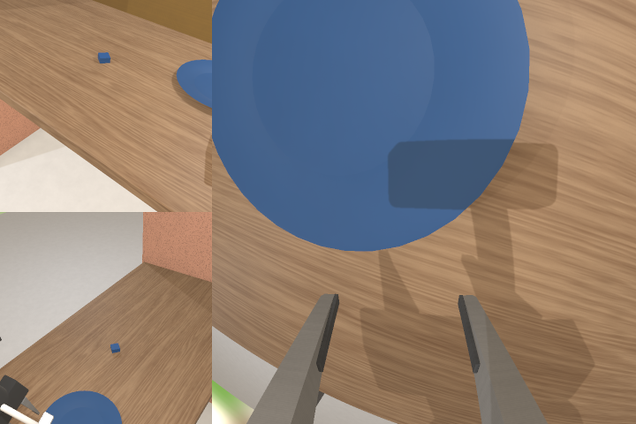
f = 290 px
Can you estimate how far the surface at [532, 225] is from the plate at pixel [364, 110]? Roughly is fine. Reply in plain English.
Best guess: 125 mm.
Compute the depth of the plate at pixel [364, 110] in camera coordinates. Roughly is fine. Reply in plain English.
Maybe 169 mm.
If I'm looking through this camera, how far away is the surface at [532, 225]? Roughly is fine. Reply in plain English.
The surface at [532, 225] sits about 176 mm away.
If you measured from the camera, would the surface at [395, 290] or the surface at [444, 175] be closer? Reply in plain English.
The surface at [444, 175] is nearer.
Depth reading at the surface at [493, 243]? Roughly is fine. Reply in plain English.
I'd estimate 188 mm.
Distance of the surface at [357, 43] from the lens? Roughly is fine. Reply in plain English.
The camera is 153 mm from the surface at [357, 43].
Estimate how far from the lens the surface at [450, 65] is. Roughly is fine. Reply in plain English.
Roughly 144 mm.
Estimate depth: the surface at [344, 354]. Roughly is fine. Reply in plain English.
Estimated at 282 mm.
